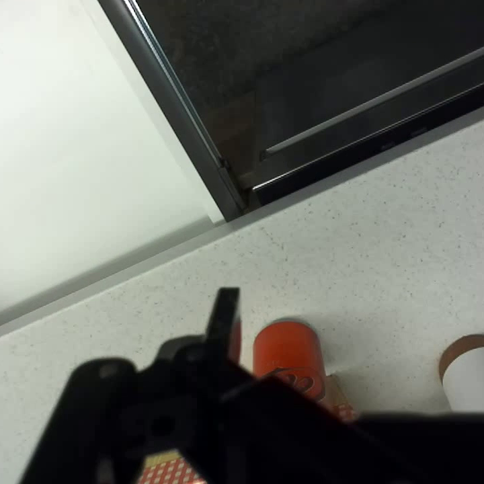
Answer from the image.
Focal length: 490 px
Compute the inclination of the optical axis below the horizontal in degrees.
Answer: 64
